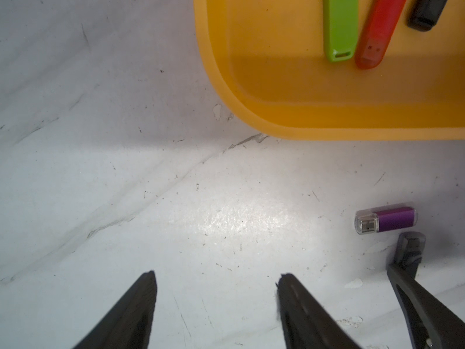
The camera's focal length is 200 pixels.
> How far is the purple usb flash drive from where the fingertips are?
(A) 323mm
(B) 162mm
B
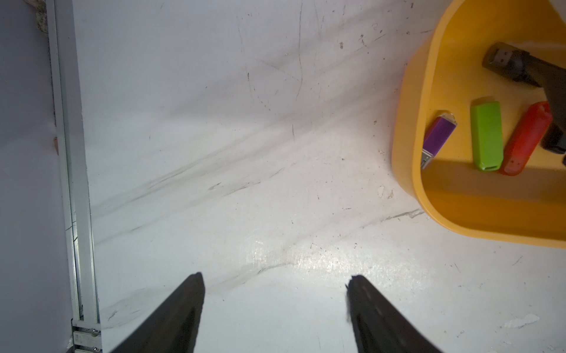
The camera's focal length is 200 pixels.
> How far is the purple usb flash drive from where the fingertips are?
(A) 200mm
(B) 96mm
A
